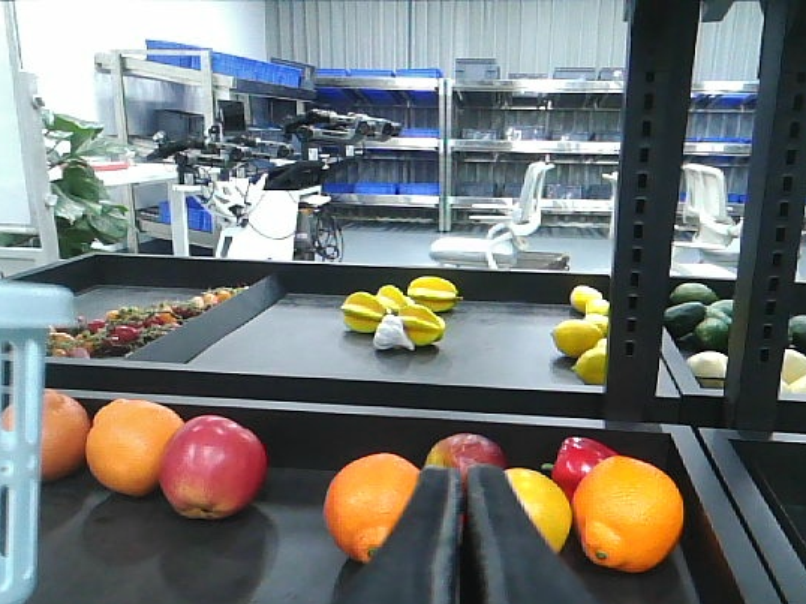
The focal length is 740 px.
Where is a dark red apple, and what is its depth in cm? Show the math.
Position in the image: (213, 460)
Edge pixels: (213, 415), (213, 517)
Size in the image = 517 − 415 = 102 px
Actual size ≈ 9.4 cm
Distance = focal length × actual size ÷ size in the image = 740 × 9.4 ÷ 102 = 68.2 cm
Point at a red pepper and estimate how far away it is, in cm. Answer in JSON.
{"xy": [579, 453], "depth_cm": 71.0}
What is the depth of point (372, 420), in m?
0.789
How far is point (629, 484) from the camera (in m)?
0.622
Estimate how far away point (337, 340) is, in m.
1.270
